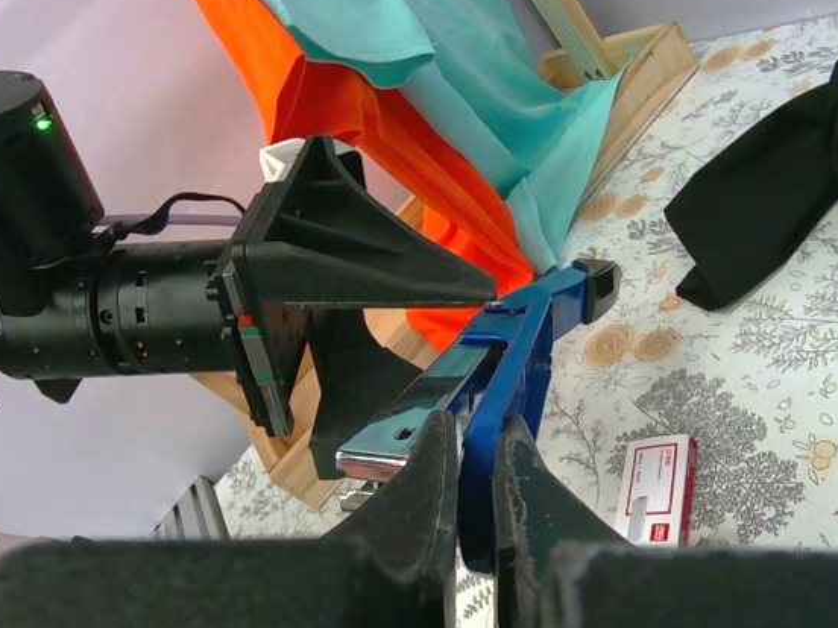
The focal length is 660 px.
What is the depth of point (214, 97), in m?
0.668
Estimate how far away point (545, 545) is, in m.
0.077
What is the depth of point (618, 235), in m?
0.553
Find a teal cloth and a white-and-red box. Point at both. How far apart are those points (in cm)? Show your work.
Teal cloth: at (407, 49), depth ≈ 45.2 cm
White-and-red box: at (658, 481), depth ≈ 35.7 cm
Difference in the image plane ≈ 31.6 cm
Depth difference = 45.2 − 35.7 = 9.5 cm
Distance = √(difference in the image plane² + depth difference²) = √(31.6² + 9.5²) = 33.0 cm
